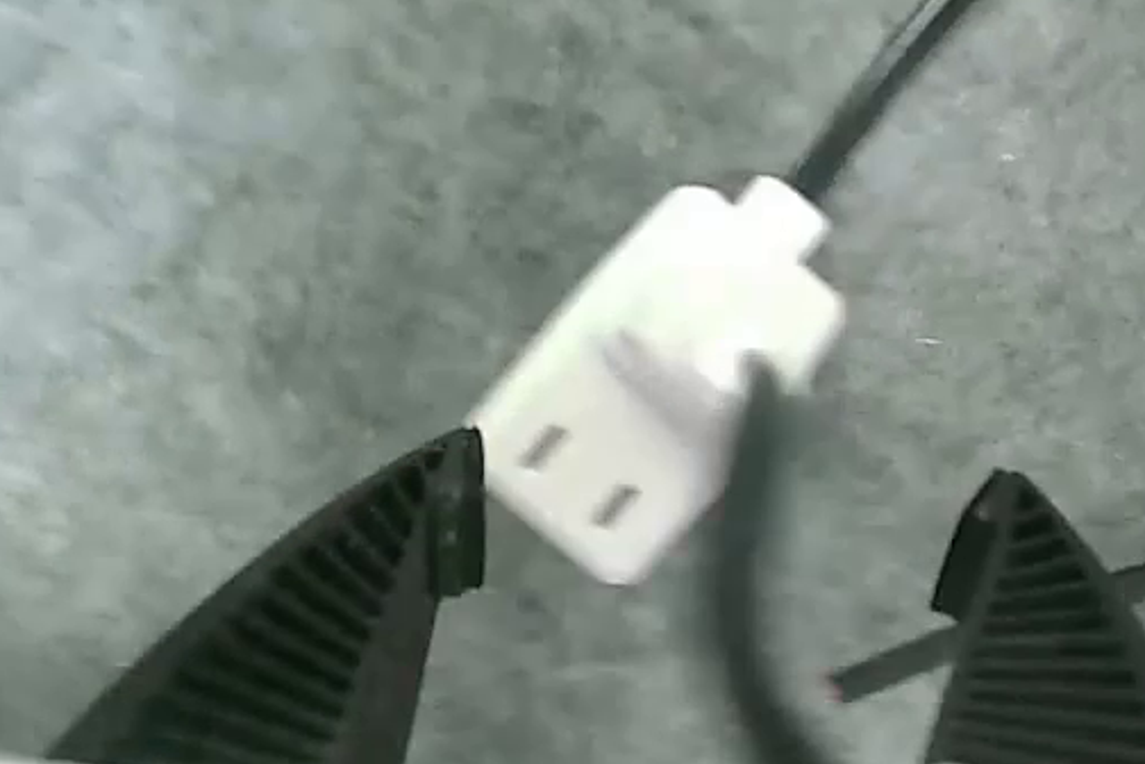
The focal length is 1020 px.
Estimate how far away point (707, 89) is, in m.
0.147
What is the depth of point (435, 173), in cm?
15.2
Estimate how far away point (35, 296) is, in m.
0.157
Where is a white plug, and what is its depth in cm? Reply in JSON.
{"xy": [605, 421], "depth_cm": 13.7}
